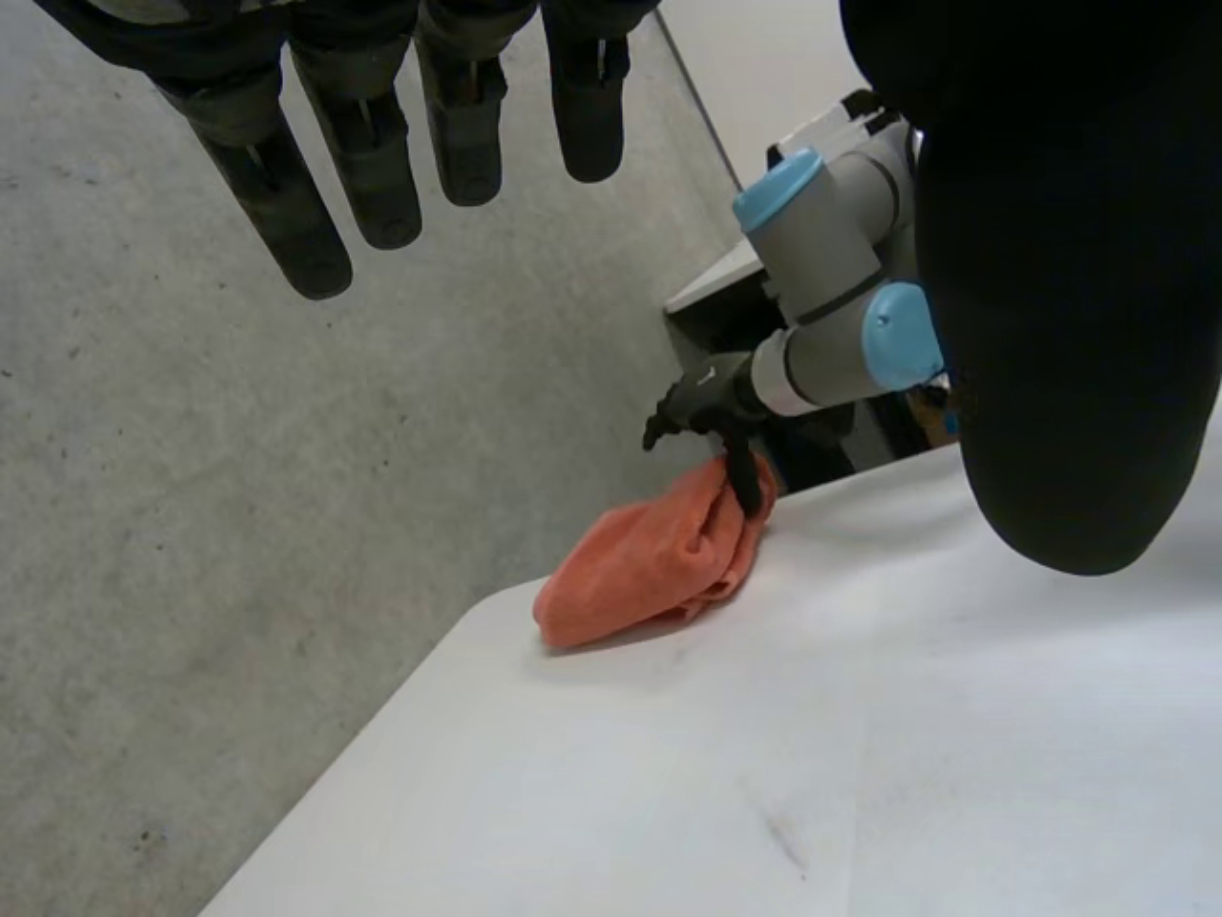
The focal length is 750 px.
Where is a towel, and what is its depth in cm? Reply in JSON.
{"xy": [676, 553], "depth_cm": 57.9}
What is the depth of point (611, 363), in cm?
146.8
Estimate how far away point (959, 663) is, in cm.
41.5
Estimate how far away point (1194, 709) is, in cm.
31.7
